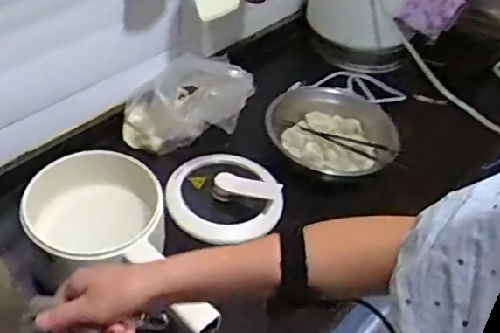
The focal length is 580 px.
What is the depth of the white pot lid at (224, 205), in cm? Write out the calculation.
Edge pixels: (164, 199), (284, 200)
True size ≈ 20.6 cm
Size in the image = √((284 - 164)² + (200 - 199)²) = 120 px
Distance from the camera = focal length × true size / size in the image = 580 × 20.6 / 120 = 99.6 cm
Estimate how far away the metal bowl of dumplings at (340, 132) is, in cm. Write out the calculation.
Edge pixels: (270, 103), (393, 161)
True size ≈ 26.5 cm
Size in the image = √((393 - 270)² + (161 - 103)²) = 136 px
Distance from the camera = focal length × true size / size in the image = 580 × 26.5 / 136 = 113.0 cm
